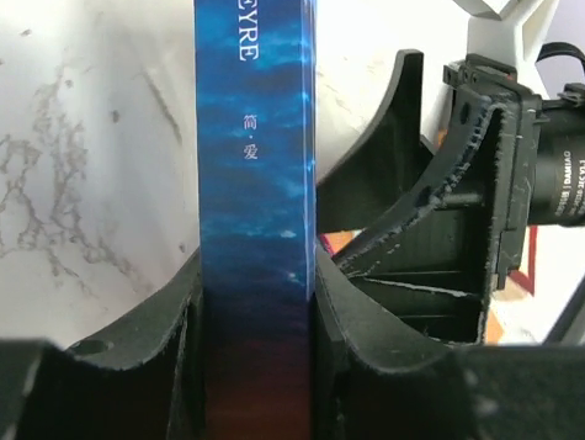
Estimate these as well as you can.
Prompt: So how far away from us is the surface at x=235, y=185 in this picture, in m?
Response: 0.104 meters

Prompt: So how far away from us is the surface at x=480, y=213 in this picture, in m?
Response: 0.181 meters

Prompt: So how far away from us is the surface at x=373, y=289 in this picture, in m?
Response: 0.195 meters

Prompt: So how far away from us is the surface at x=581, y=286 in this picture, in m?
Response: 0.562 meters

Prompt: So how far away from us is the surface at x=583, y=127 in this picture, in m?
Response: 0.207 meters

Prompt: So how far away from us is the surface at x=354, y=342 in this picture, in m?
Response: 0.078 meters

